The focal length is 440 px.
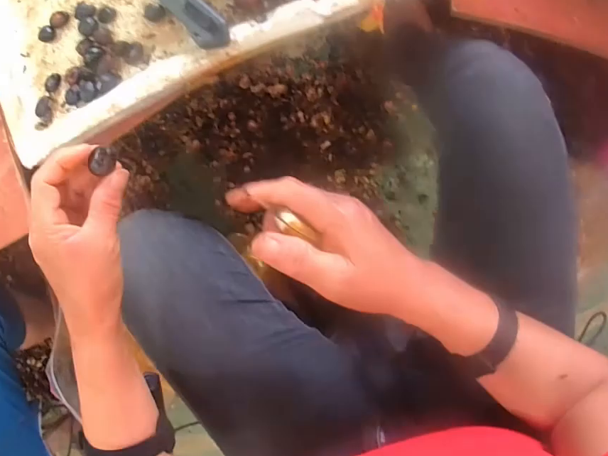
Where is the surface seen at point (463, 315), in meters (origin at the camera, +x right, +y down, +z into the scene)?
(0.117, 0.061, 0.297)

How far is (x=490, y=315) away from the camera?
306 millimetres

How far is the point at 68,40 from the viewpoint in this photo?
42.7 cm

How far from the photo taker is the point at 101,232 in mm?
278

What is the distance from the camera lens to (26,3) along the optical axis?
0.420 meters

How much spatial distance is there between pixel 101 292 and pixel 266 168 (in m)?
0.544

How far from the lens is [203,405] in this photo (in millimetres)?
423

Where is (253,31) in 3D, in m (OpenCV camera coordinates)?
(-0.043, -0.192, 0.396)

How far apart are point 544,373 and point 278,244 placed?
237 mm

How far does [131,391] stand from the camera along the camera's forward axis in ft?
1.034

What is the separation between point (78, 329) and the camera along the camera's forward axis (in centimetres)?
28.9

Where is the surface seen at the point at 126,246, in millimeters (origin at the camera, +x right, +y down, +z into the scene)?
(-177, 18, 411)

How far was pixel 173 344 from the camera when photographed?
407 mm

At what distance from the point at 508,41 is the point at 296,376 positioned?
2.405 ft

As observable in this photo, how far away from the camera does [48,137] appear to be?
0.420 m
